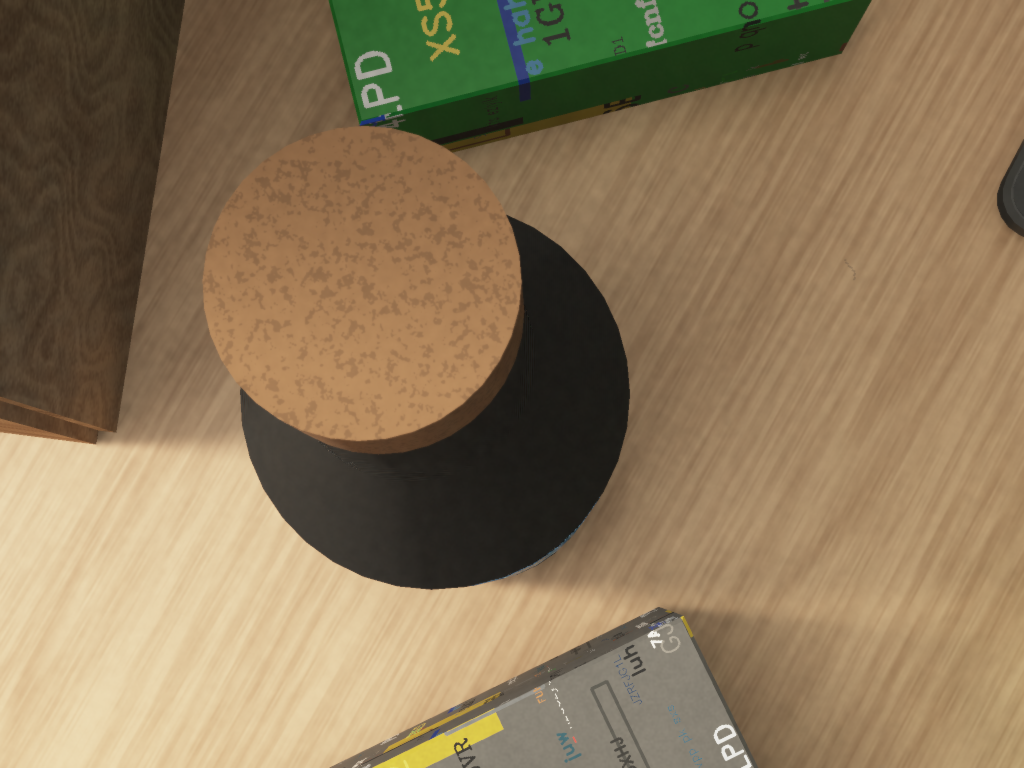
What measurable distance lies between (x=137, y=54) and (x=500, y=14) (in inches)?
3.34

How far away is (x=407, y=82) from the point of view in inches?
13.50

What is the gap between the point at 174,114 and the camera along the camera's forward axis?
1.267ft

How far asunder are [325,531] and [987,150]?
0.226 m

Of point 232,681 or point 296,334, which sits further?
point 232,681

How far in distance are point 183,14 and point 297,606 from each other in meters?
0.151

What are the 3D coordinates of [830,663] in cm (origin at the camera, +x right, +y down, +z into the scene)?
(7.6, 6.6, 36.7)

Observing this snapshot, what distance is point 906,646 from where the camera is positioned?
36.7cm

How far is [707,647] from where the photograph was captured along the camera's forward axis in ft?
1.206

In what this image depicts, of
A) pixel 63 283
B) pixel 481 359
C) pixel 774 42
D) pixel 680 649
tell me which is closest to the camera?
pixel 481 359

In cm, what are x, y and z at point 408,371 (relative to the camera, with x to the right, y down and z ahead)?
(-1.0, -0.1, 14.4)

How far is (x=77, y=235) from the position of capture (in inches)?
13.01

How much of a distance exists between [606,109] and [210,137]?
9.9cm

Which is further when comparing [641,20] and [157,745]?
[157,745]

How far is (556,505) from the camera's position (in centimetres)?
22.3

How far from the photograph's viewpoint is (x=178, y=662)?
0.370 m

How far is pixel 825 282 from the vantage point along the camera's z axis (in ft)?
1.238
